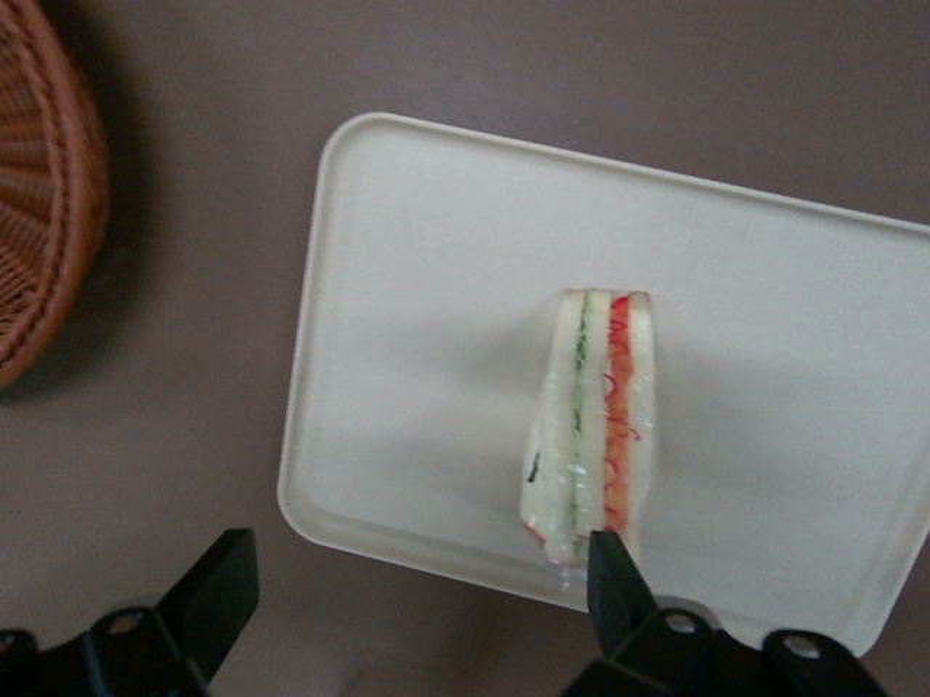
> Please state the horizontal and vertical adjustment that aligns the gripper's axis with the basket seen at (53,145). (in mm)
left: 190; up: 135
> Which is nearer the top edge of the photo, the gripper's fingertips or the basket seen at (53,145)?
the basket seen at (53,145)
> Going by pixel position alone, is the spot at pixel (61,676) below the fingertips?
yes
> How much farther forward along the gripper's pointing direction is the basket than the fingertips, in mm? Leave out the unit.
135
